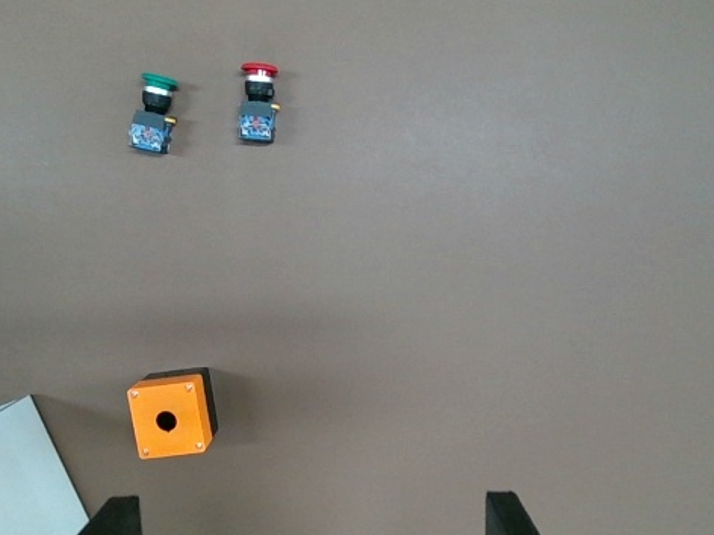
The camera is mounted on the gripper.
Please report the distance between the lens and the point at (433,198).
(A) 25 inches (B) 12 inches
=> A
Determine whether the point at (533,98) is positioned at a distance of less than 15 inches from the camera.
(A) Yes (B) No
=> B
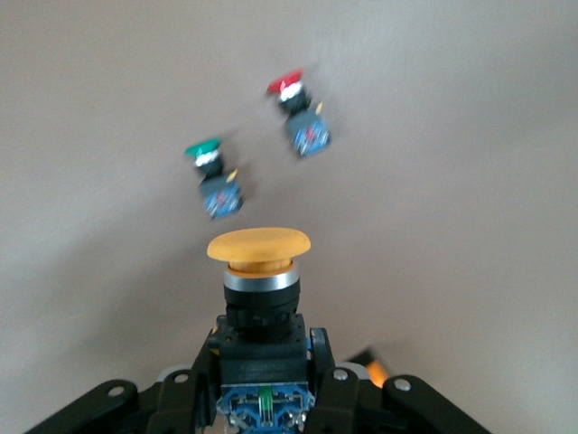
Please report the distance between the lens and the point at (489,350).
(A) 5 inches (B) 2 inches (C) 17 inches (D) 9 inches
=> C
Determine whether the point at (137,302) is positioned at a distance of less than 41 inches from the camera.
(A) No (B) Yes
=> B
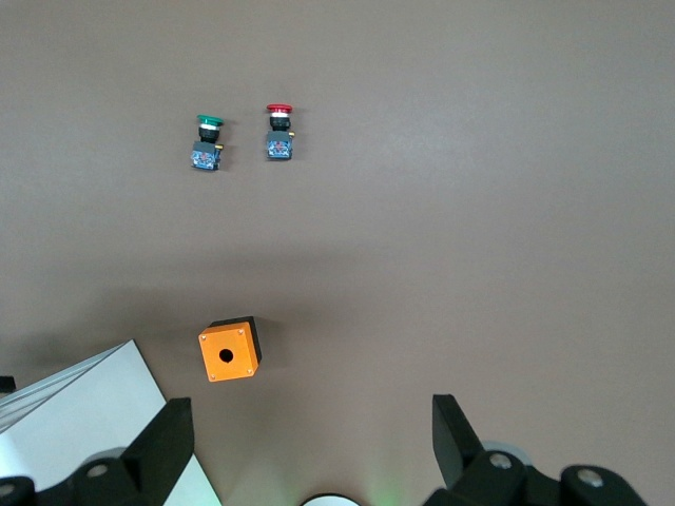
Please report the distance between the lens and the point at (347,134).
(A) 25 inches (B) 49 inches
=> A
Determine whether the point at (601,345) is positioned at a distance of less than 50 inches from the camera.
(A) No (B) Yes
=> B
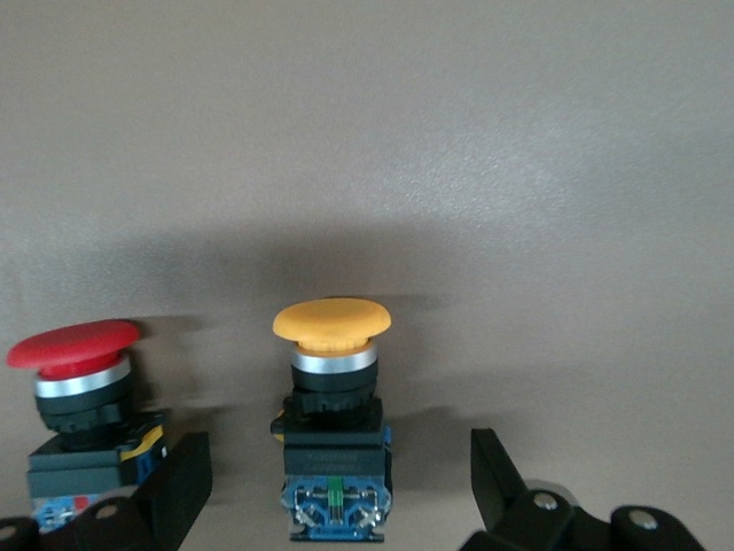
Please report the distance between the lens and the point at (189,435).
(A) 6 inches (B) 19 inches (C) 34 inches (D) 10 inches
=> A
Determine whether the point at (518,17) is positioned at a distance of less than 4 inches from the camera.
(A) No (B) Yes
=> A
